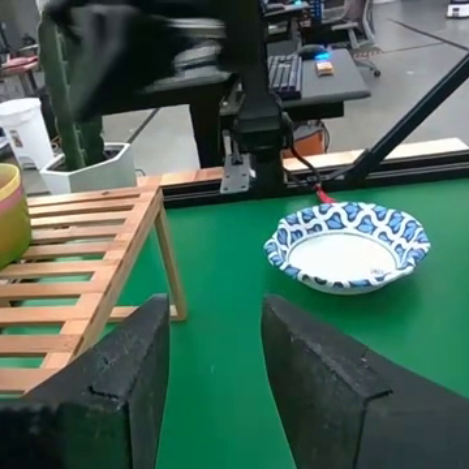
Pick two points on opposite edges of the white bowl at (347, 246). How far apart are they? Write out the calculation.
Physical size ≈ 18.1 cm
Edge pixels: (265, 248), (429, 248)
Size in pixels = 429 - 265 = 164 px
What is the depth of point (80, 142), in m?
0.628
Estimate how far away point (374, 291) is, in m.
0.479
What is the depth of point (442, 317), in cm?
42.6
